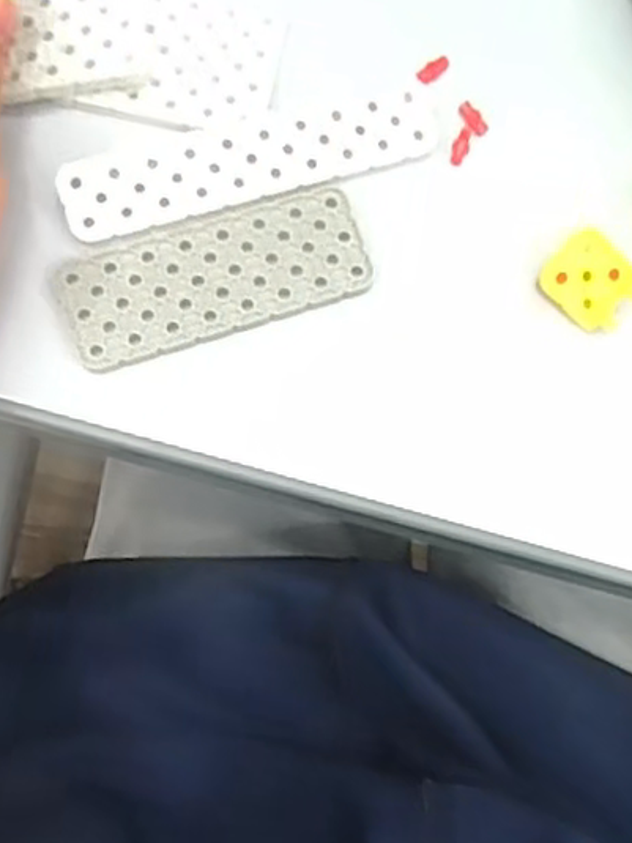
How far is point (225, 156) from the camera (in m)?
0.331
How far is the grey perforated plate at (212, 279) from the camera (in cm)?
32.9
